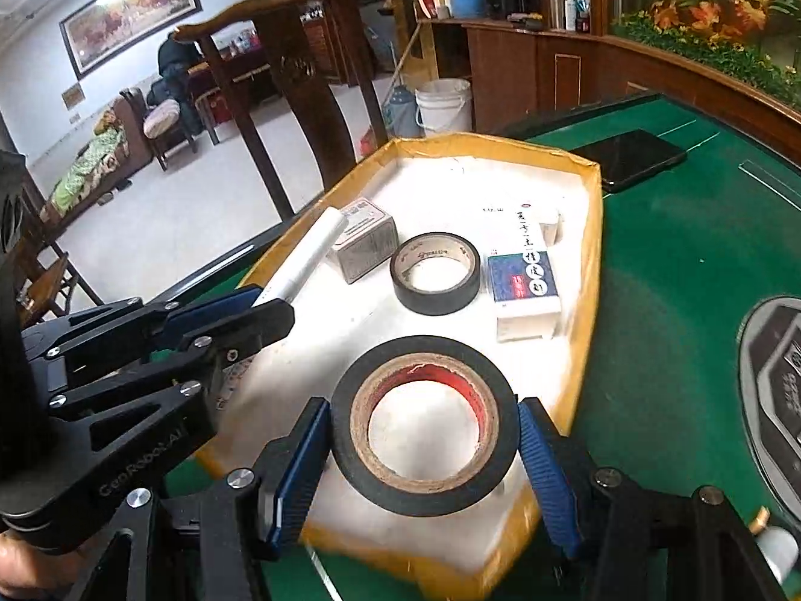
Along the viewing direction, how far away is the tube? Answer in a sentence.
The picture puts the tube at a depth of 170 millimetres.

What does the pink-grey box measure across? Tell me briefly.
The pink-grey box is approximately 47 millimetres in width.

Tell me: the red inner label or the pink-grey box, which is nearer the camera? Answer in a sentence.
Out of the red inner label and the pink-grey box, closest to the camera is the red inner label.

The blue-and-white carton and the green felt table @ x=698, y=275: which one is nearer to the camera? Answer in a sentence.
Of the blue-and-white carton and the green felt table, the shallower in depth is the blue-and-white carton.

Give the depth of the dark phone relative to the camera. Answer in a sentence.
The z-distance from the camera to the dark phone is 321 millimetres.

